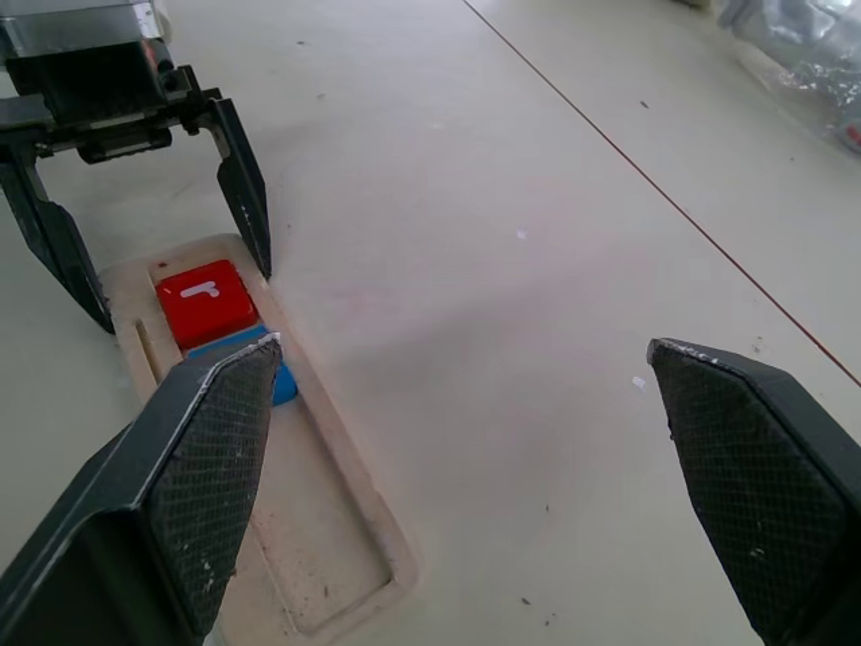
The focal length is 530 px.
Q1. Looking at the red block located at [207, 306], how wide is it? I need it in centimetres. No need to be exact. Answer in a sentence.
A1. The red block located at [207, 306] is roughly 3cm across.

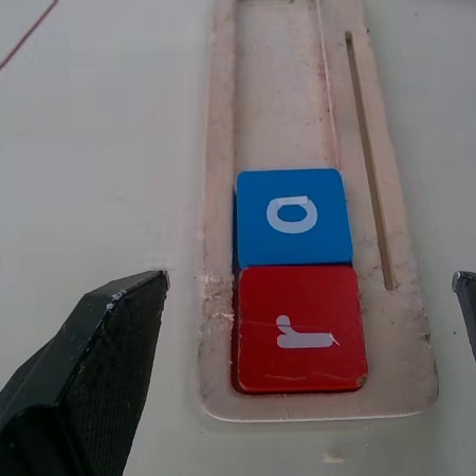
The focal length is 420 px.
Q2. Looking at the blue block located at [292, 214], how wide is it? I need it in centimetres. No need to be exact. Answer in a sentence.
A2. The blue block located at [292, 214] is roughly 3cm across.

